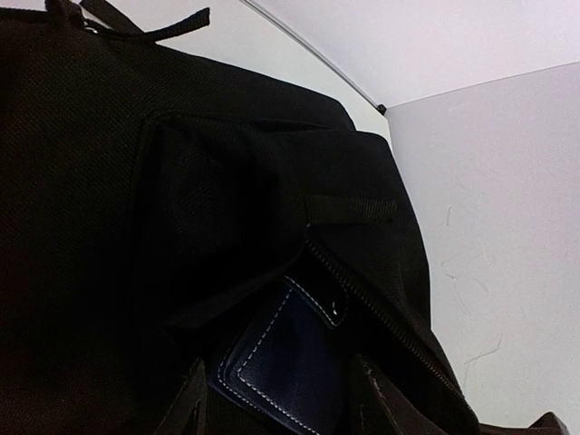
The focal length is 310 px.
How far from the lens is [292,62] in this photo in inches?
16.32

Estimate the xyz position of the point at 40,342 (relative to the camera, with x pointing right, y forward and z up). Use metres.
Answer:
(-0.105, 0.097, -0.057)

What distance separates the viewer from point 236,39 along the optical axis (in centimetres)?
32.8

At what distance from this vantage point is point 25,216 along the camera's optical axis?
95 millimetres

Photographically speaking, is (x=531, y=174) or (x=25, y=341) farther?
(x=531, y=174)

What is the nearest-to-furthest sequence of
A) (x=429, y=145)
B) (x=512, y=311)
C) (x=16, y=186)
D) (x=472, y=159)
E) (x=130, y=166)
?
(x=16, y=186) < (x=130, y=166) < (x=512, y=311) < (x=472, y=159) < (x=429, y=145)

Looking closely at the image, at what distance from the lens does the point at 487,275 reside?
1.863 feet

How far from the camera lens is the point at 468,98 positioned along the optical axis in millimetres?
622

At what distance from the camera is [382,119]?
0.70 metres

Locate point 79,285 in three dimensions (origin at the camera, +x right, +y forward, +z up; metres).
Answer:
(-0.088, 0.112, -0.032)

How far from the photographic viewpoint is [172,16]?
10.11 inches

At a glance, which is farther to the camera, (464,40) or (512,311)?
(512,311)

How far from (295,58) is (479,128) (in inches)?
18.78

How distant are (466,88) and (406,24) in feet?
0.98

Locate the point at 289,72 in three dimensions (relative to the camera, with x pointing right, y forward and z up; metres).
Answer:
(0.010, 0.403, 0.195)

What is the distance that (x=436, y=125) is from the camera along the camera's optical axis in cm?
67.5

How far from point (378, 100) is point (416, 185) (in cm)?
23.4

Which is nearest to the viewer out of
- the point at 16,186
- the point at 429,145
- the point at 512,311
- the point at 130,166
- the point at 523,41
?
the point at 16,186

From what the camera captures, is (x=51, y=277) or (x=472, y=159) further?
(x=472, y=159)

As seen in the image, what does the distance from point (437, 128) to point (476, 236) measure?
275mm

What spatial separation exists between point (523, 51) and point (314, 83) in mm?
478

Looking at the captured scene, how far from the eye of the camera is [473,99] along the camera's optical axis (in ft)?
2.01
